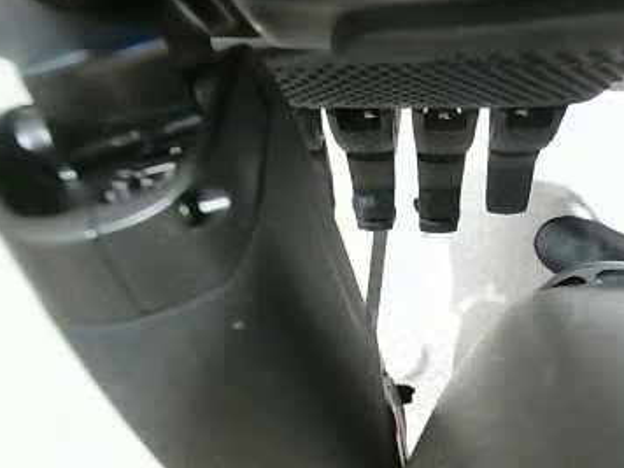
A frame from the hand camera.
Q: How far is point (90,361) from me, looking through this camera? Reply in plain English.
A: From the lens, point (90,361) is about 2.3 inches away.
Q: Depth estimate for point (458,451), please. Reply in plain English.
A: Point (458,451) has a depth from the camera of 2.9 inches.
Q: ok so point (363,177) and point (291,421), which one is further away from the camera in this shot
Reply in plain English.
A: Of point (363,177) and point (291,421), the more remote from the camera is point (363,177).
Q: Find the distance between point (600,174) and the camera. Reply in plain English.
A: Point (600,174) lies at roughly 22.3 inches from the camera.
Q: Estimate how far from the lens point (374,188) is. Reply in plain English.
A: Along the camera's viewing axis, point (374,188) is 6.8 inches out.
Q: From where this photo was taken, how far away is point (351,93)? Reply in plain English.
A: Looking through the camera, point (351,93) is about 3.4 inches away.
